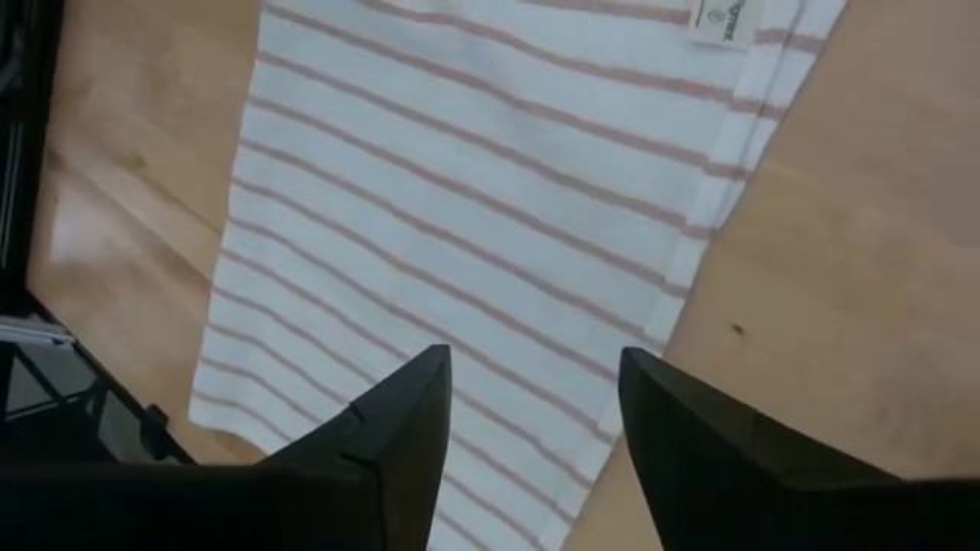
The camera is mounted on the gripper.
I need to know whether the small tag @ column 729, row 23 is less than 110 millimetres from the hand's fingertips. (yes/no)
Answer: No
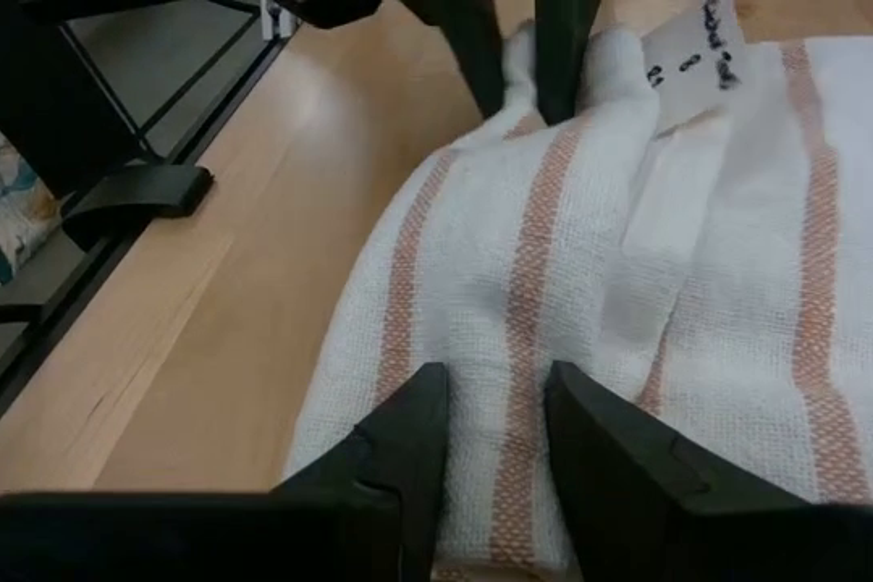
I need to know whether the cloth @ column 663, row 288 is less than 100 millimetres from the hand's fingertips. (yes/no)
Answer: Yes
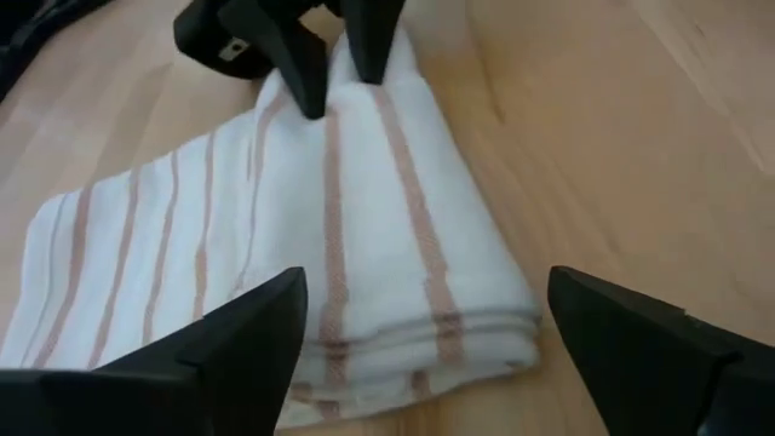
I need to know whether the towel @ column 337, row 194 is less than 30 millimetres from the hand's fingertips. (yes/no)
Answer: No
